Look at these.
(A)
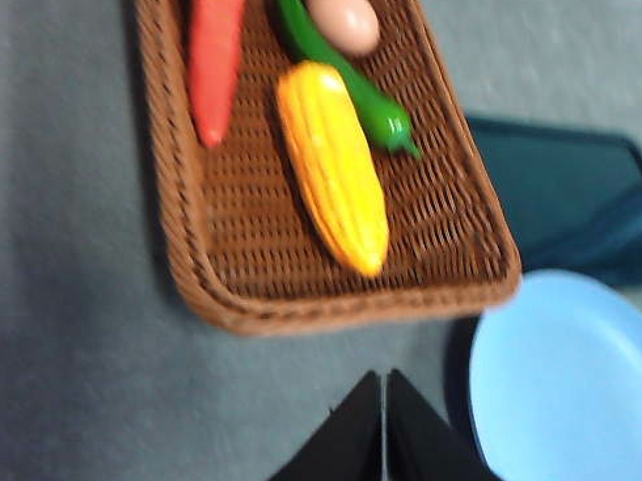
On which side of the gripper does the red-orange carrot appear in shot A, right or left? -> left
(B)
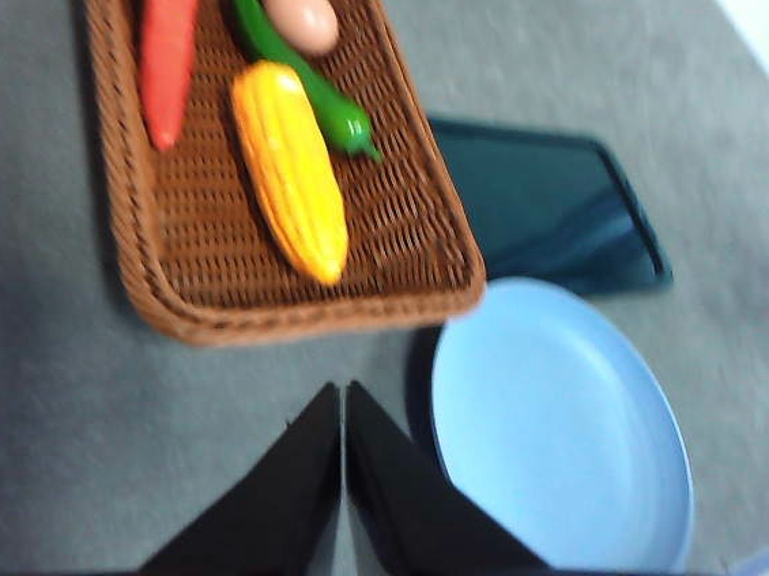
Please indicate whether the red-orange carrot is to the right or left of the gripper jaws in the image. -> left
